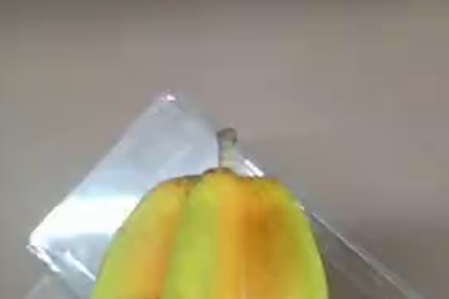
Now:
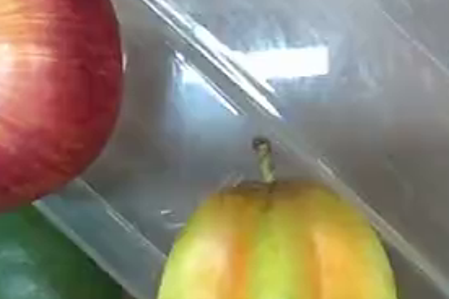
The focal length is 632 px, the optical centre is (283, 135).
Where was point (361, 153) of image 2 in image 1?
out of view
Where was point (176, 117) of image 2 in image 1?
out of view
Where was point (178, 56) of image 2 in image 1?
out of view
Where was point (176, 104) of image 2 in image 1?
out of view
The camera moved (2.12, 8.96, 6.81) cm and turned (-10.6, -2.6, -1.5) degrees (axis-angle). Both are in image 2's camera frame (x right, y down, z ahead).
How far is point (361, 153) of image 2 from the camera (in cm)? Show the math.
Match in image 1: out of view, so can't triangulate
Depth by eye: about 30.5 cm
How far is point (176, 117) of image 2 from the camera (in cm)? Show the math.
Match in image 1: out of view, so can't triangulate
Depth by eye: about 30.6 cm
